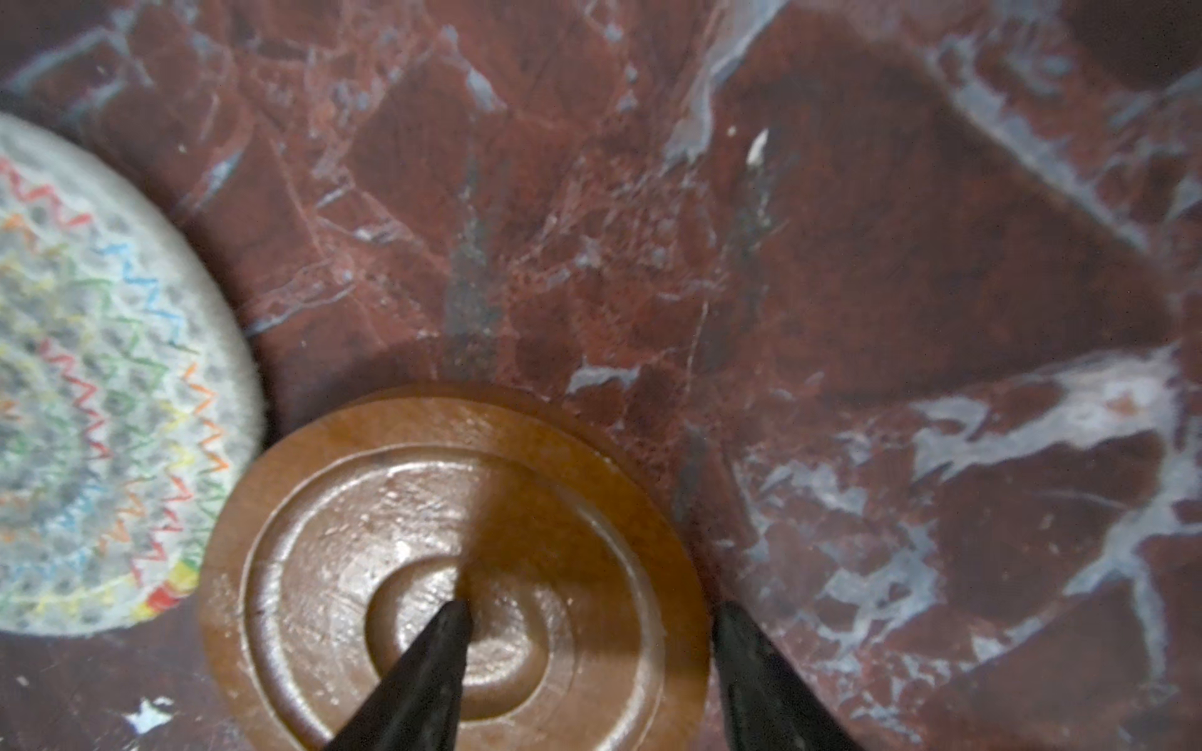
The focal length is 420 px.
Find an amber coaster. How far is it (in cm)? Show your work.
Position in the image: (423, 499)
Endpoints: (203, 570), (693, 570)
Size in the image = 693 - 203 = 490 px
Real size ≈ 10.1 cm
Distance = focal length × real size / size in the image = 420 × 10.1 / 490 = 8.7 cm
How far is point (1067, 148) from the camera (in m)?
0.07
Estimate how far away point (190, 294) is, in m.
0.08
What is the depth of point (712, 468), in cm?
9.0
